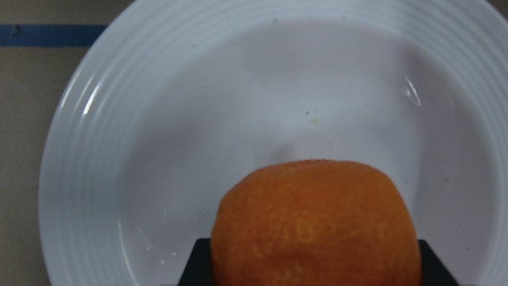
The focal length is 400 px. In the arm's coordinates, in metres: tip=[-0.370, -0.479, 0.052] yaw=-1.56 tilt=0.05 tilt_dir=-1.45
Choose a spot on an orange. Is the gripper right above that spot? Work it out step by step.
Orange: pixel (314, 242)
Going straight down, the gripper lands at: (308, 257)
Error right in the picture ≈ 0.000 m
Error up in the picture ≈ 0.015 m
Picture right, in the arm's axes = (cos(yaw), sin(yaw)) = (cos(-1.56), sin(-1.56)) = (0.011, -1.000)
Picture up, in the arm's axes = (-sin(yaw), cos(yaw)) = (1.000, 0.011)
Move = error right × picture right + error up × picture up = 0.000 × (0.011, -1.000) + 0.015 × (1.000, 0.011) = (0.015, 0.000) m
New position = tip + move = (-0.370, -0.479) + (0.015, 0.000) = (-0.355, -0.479) m
Length of the move = √(0.015² + 0.000²) = 0.015 m
Lined up (within 0.02 m)? 0.015 < 0.02, so yes
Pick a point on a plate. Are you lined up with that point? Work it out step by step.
Plate: pixel (290, 49)
Going straight down, the gripper lands at: (308, 257)
Error right in the picture ≈ -0.003 m
Error up in the picture ≈ 0.083 m
Picture right, in the arm's axes = (cos(yaw), sin(yaw)) = (cos(-1.56), sin(-1.56)) = (0.011, -1.000)
Picture up, in the arm's axes = (-sin(yaw), cos(yaw)) = (1.000, 0.011)
Move = error right × picture right + error up × picture up = -0.003 × (0.011, -1.000) + 0.083 × (1.000, 0.011) = (0.083, 0.004) m
New position = tip + move = (-0.370, -0.479) + (0.083, 0.004) = (-0.287, -0.475) m
Length of the move = √(0.083² + 0.004²) = 0.083 m
Lined up (within 0.02 m)? 0.083 ≥ 0.02, so no
